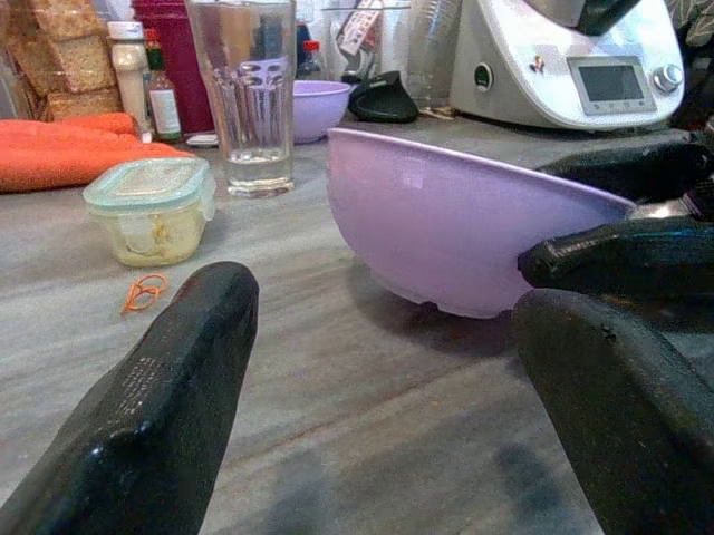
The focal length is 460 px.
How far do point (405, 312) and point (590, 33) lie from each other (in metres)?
0.57

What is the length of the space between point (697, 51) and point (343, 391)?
3.090 feet

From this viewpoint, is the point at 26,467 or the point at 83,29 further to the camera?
the point at 83,29

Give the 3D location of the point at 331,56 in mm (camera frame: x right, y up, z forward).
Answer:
(-42, 323, 685)

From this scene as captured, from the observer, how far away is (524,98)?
0.56 metres

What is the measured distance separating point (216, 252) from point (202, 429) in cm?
22.9

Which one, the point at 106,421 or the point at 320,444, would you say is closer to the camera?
the point at 106,421

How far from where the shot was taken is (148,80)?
528 mm

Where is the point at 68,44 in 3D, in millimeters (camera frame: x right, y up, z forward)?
(-324, 250, 501)

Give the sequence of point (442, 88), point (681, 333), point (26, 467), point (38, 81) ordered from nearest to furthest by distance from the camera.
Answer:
1. point (26, 467)
2. point (681, 333)
3. point (38, 81)
4. point (442, 88)

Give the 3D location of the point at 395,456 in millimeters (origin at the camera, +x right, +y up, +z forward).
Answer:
(12, -63, 150)

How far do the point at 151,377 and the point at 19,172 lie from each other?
0.42 m

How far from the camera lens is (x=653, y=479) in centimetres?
6.2

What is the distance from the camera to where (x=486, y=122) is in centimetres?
68.8

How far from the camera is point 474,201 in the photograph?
0.482ft

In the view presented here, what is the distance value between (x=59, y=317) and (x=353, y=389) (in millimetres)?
154

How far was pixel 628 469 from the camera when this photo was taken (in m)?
0.07

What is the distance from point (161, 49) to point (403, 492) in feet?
1.86

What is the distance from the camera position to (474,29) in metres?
0.61

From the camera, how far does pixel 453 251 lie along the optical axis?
15.8cm

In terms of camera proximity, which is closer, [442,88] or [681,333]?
[681,333]

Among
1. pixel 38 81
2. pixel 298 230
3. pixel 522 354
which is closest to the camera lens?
pixel 522 354

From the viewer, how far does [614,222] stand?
0.15 m
